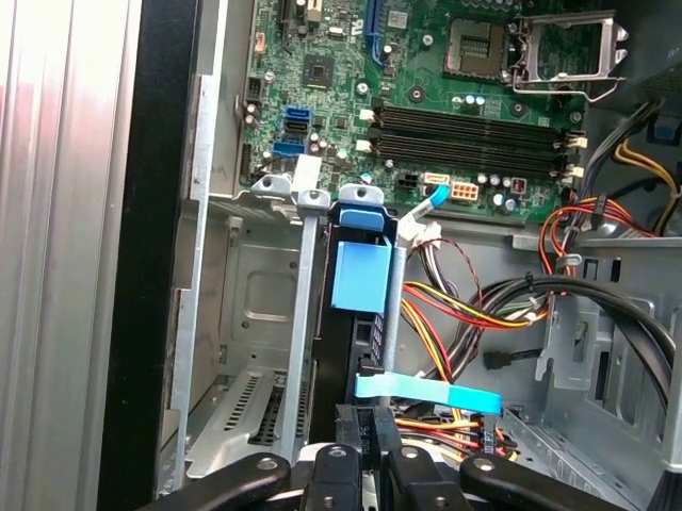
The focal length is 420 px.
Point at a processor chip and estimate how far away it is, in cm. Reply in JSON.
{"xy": [476, 42], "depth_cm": 29.9}
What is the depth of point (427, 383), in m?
0.16
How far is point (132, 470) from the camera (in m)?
0.14
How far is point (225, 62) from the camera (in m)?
0.25
